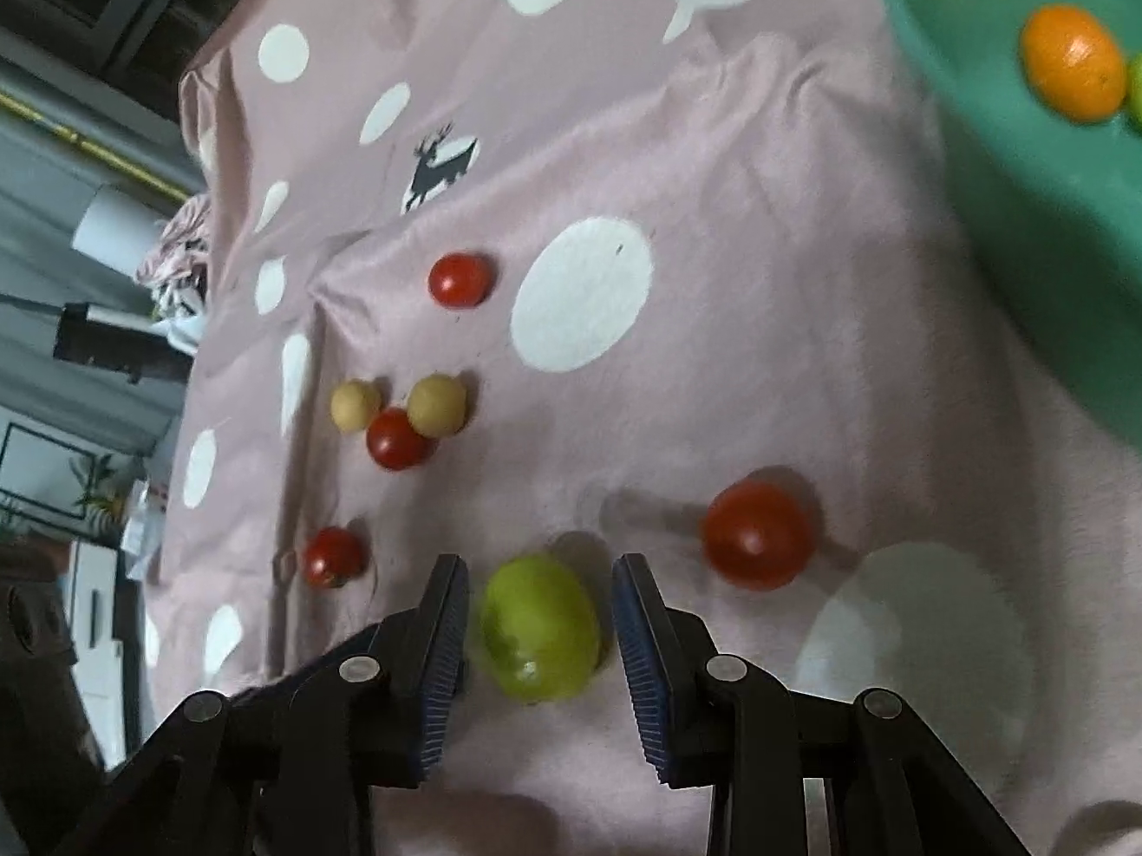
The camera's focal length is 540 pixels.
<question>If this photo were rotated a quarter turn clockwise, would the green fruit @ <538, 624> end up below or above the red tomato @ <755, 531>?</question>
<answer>above</answer>
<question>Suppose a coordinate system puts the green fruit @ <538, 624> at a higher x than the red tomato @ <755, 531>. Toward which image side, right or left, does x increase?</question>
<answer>left</answer>
